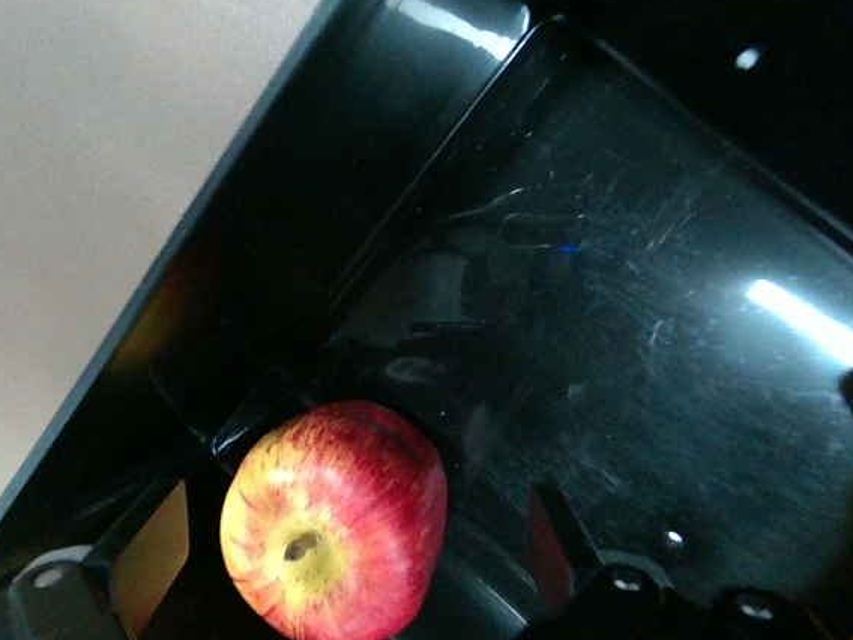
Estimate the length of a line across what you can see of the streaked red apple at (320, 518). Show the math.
Actual span: about 6.7 cm
Endpoints: (228, 489), (439, 556)
Span in the image = sqrt((439 - 228)^2 + (556 - 489)^2) = 221 px
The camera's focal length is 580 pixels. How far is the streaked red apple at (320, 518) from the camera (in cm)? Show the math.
Depth = focal length * actual span / span in the image = 580 * 6.7 / 221 = 17.6 cm
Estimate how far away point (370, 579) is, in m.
0.163
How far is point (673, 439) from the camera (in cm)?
19.3
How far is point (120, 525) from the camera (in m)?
0.127
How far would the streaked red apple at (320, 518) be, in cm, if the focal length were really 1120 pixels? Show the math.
Depth = focal length * actual span / span in the image = 1120 * 6.7 / 221 = 34.0 cm
